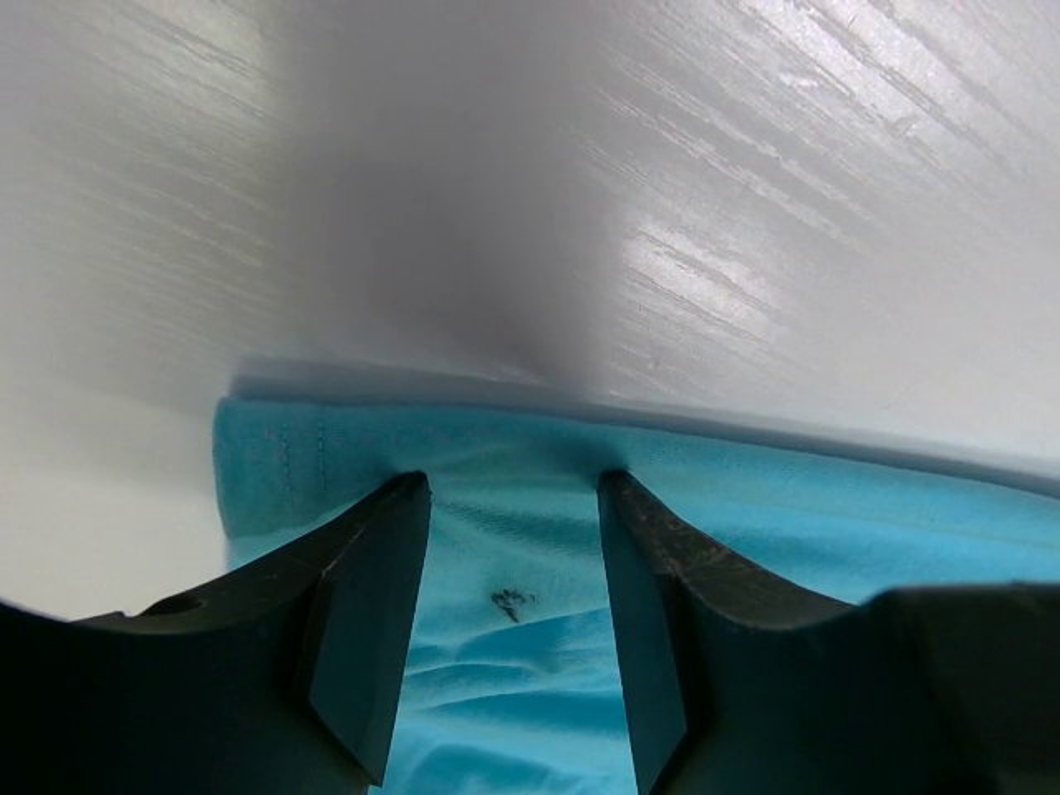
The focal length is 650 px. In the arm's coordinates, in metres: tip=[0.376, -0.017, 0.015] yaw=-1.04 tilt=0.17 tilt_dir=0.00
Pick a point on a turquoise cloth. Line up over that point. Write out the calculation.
Turquoise cloth: pixel (509, 696)
Going straight down, the gripper lands at: (509, 477)
Gap right in the picture ≈ -0.005 m
Gap up in the picture ≈ -0.109 m
Picture right, in the arm's axes = (cos(yaw), sin(yaw)) = (cos(-1.04), sin(-1.04)) = (0.506, -0.862)
Picture up, in the arm's axes = (-sin(yaw), cos(yaw)) = (0.862, 0.506)
Move = gap right * picture right + gap up * picture up = -0.005 * (0.506, -0.862) + (-0.109) * (0.862, 0.506) = (-0.096, -0.051) m
Goal = tip + move = (0.376, -0.017) + (-0.096, -0.051) = (0.280, -0.068) m
Length of the move = sqrt((-0.096)^2 + (-0.051)^2) = 0.109 m
Lined up before moving (within 0.02 m)? 0.109 >= 0.02, so no
